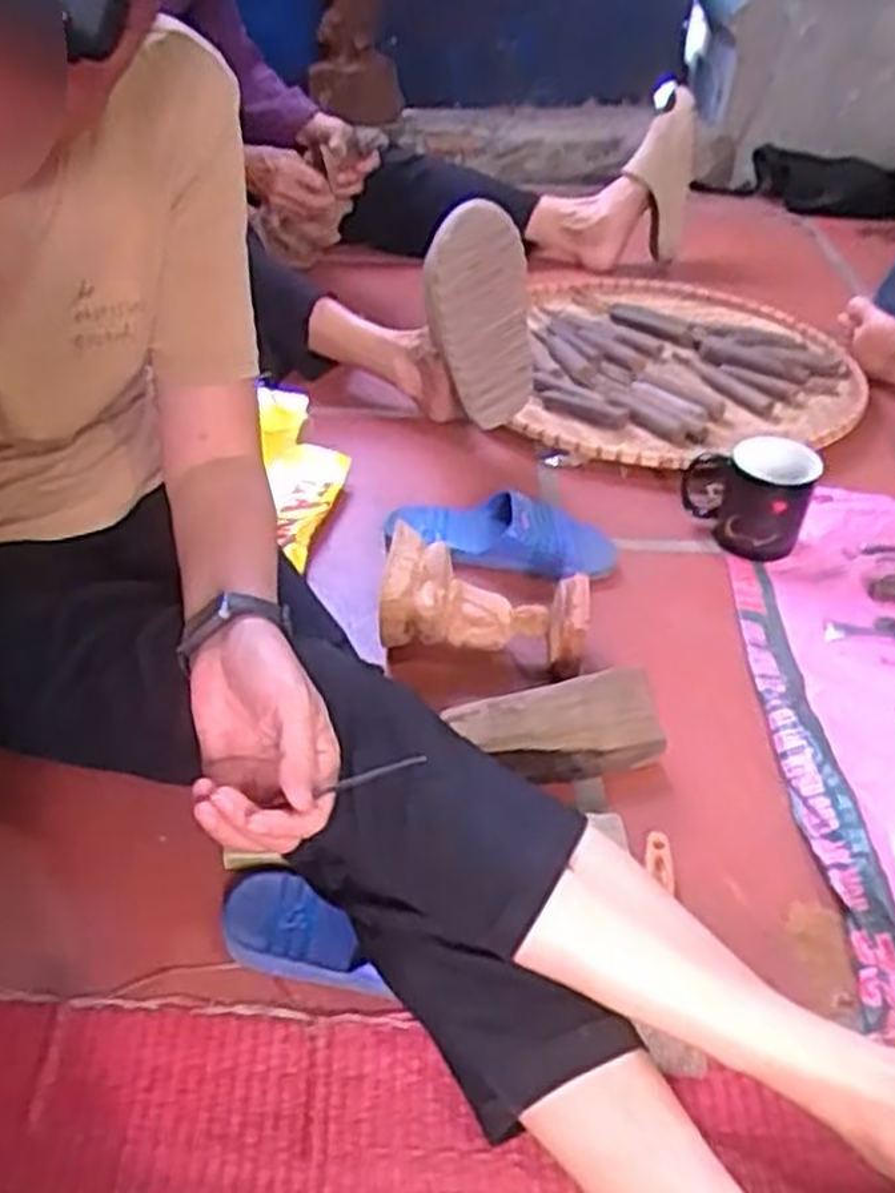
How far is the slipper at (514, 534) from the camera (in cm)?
104.5
